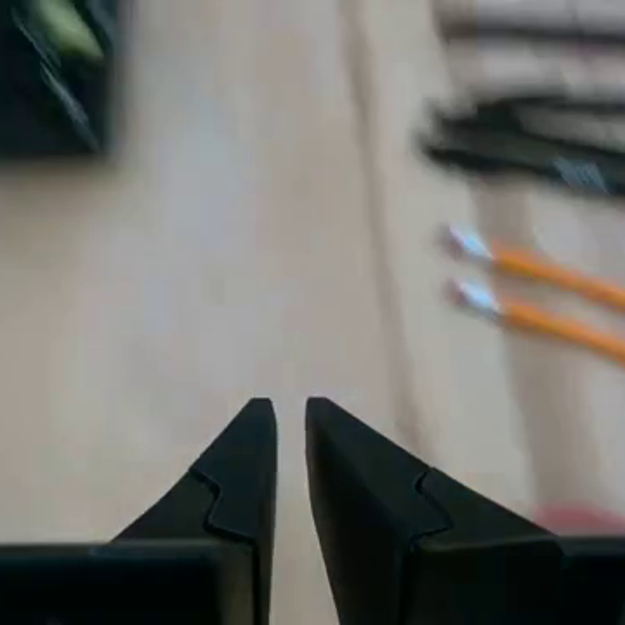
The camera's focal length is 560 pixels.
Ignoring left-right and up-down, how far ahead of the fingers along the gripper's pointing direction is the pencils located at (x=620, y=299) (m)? 0.127 m
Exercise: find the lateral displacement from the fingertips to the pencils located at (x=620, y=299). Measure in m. right: 0.153 m
